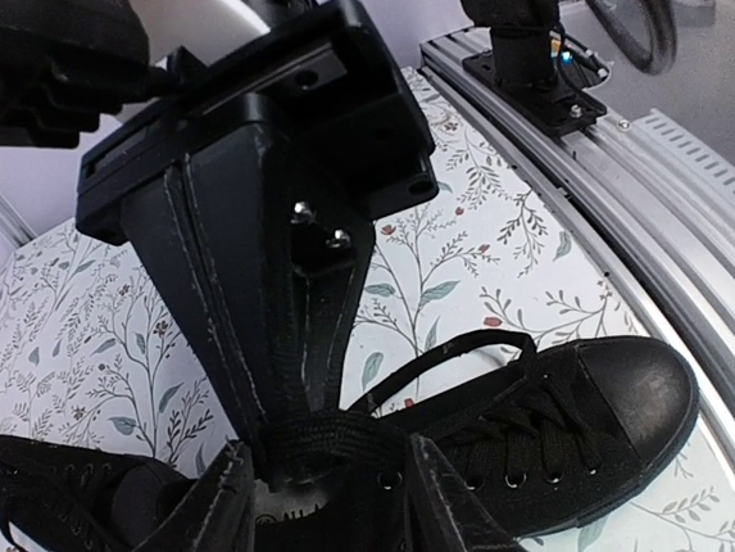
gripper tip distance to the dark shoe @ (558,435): 10.6 centimetres
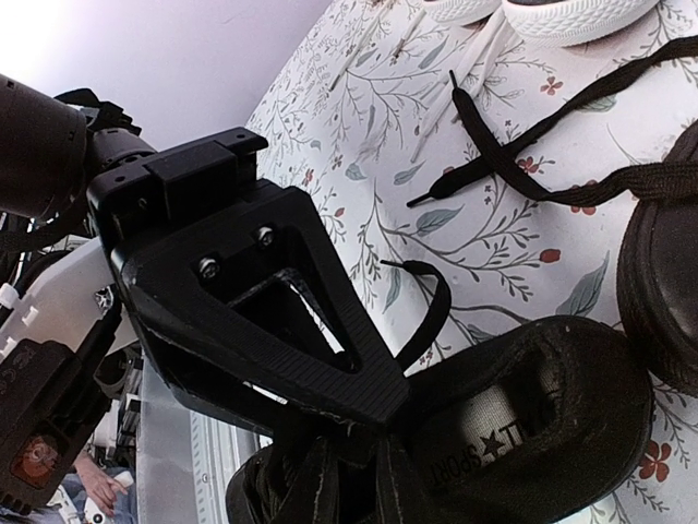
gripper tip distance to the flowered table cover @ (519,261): 10.5 centimetres
